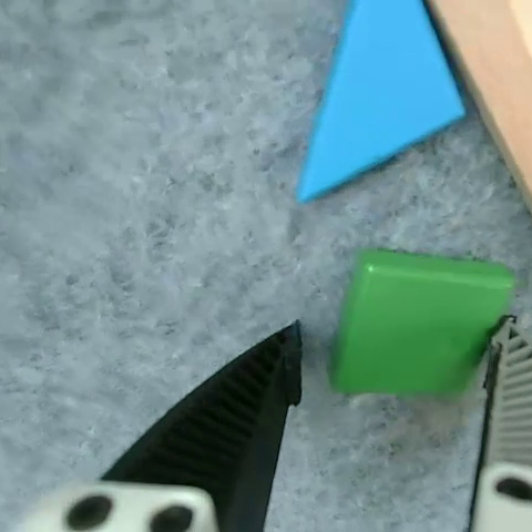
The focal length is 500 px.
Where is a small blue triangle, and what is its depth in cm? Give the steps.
Location: (391, 94)
Edge pixels: (326, 90), (445, 125)
Size in the image = √((445 − 326)² + (125 − 90)²) = 124 px
True size ≈ 2.2 cm
Distance from the camera = focal length × true size ÷ size in the image = 500 × 2.2 ÷ 124 = 8.9 cm
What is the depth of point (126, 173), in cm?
9.7
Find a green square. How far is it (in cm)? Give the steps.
Location: (421, 315)
Edge pixels: (341, 319), (488, 335)
Size in the image = √((488 − 341)² + (335 − 319)²) = 148 px
True size ≈ 3.4 cm
Distance from the camera = focal length × true size ÷ size in the image = 500 × 3.4 ÷ 148 = 11.5 cm
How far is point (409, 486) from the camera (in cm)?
15.6
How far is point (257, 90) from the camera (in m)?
0.092
